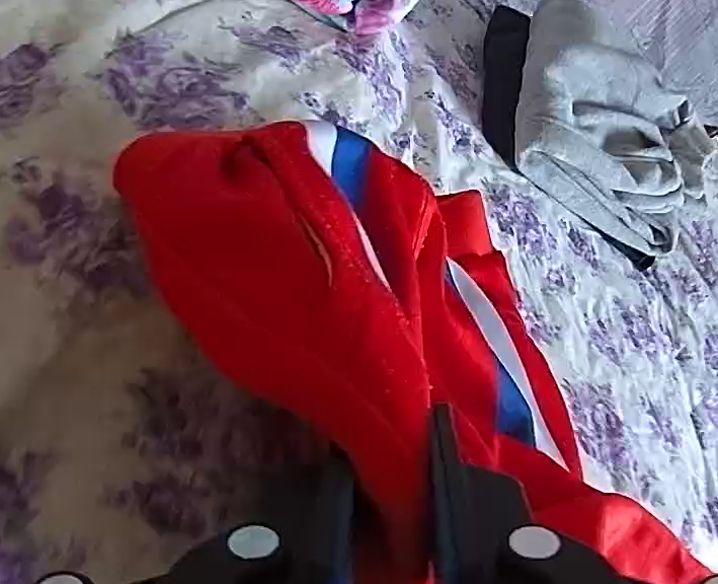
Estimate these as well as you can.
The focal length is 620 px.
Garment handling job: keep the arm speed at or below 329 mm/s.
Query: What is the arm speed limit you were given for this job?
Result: 329 mm/s
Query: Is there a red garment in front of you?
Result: Yes, there is.
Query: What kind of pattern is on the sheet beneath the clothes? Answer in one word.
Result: Floral
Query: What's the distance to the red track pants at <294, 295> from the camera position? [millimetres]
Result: 132
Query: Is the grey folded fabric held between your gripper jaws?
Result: No, it isn't.
